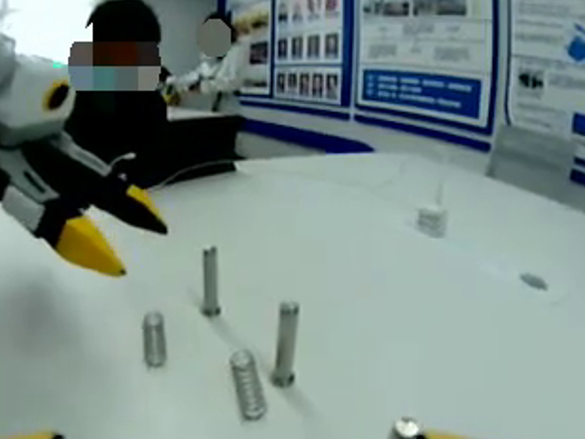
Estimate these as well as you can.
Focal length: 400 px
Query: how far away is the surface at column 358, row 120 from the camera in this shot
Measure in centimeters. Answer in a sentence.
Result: The surface at column 358, row 120 sits 300.3cm from the camera.
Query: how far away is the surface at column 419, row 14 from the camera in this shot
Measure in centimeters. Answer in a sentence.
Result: The surface at column 419, row 14 sits 230.5cm from the camera.
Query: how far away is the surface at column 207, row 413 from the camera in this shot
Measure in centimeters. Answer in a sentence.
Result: The surface at column 207, row 413 sits 21.2cm from the camera.
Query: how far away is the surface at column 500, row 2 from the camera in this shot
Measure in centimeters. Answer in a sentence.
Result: The surface at column 500, row 2 sits 180.6cm from the camera.
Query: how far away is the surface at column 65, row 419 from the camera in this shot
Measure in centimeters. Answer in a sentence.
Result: The surface at column 65, row 419 sits 18.7cm from the camera.
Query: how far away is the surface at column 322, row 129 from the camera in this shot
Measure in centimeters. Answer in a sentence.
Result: The surface at column 322, row 129 sits 338.5cm from the camera.
